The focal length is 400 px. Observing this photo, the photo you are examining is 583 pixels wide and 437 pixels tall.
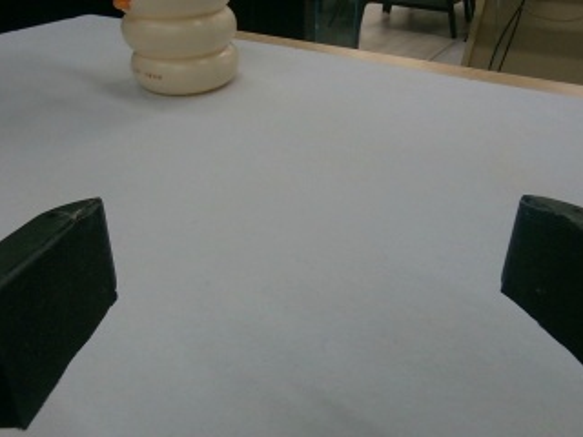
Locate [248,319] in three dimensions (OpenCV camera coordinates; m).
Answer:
(-0.018, 0.043, 0.167)

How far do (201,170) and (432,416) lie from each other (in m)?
0.19

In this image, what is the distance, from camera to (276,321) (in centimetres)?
16.7

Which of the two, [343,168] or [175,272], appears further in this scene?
[343,168]

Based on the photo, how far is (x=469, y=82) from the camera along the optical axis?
0.38m

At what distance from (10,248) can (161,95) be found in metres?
0.33

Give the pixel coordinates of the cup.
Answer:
(181, 46)

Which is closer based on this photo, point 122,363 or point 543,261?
point 543,261

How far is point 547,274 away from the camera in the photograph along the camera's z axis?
8.0 centimetres

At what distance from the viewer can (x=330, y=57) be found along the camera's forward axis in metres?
0.45

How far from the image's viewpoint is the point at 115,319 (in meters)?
0.17

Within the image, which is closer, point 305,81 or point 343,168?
point 343,168

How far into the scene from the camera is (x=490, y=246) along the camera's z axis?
0.20 m

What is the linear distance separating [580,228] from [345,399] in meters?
0.10

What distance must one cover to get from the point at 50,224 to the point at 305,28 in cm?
168.0

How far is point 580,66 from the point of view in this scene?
1.25 m

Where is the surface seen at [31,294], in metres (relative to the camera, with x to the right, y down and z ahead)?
(-0.042, 0.012, 0.062)

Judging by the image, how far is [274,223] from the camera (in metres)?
0.22
